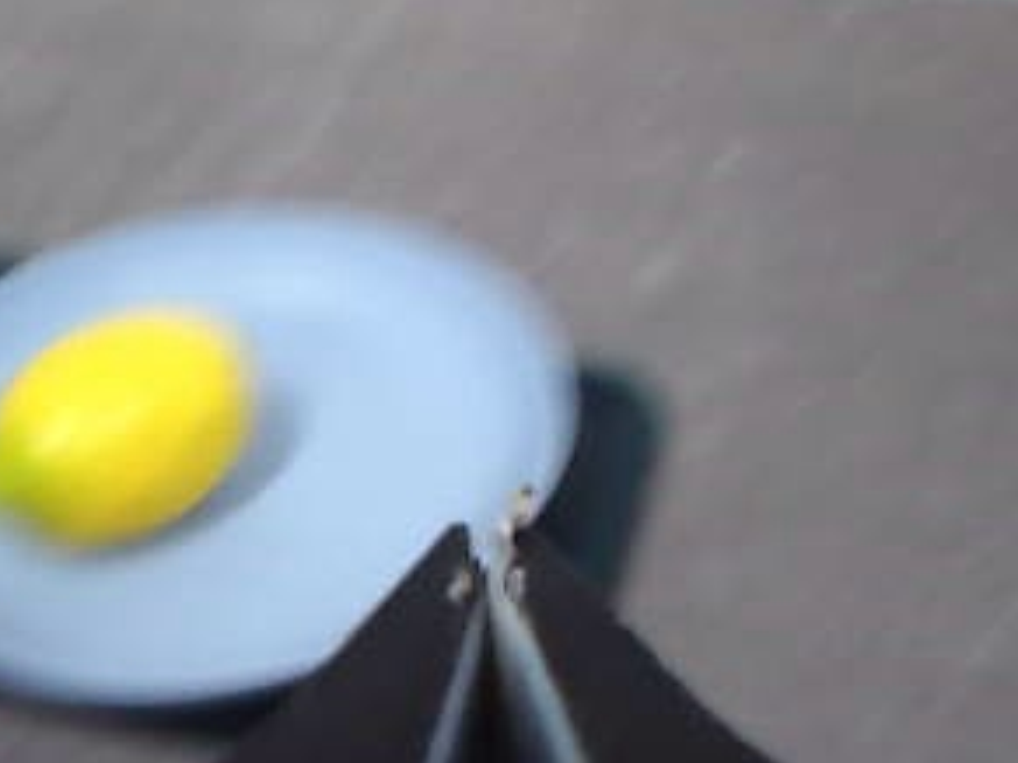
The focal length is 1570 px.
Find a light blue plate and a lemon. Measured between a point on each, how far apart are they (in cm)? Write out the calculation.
Light blue plate: pixel (418, 386), depth ≈ 48.4 cm
Lemon: pixel (124, 421), depth ≈ 40.8 cm
Difference across the image ≈ 7.3 cm
Depth difference = 48.4 - 40.8 = 7.6 cm
Distance = √(difference across the image² + depth difference²) = √(7.3² + 7.6²) = 10.5 cm
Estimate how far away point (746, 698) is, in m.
0.409
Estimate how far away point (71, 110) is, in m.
0.651
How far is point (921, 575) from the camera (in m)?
0.446
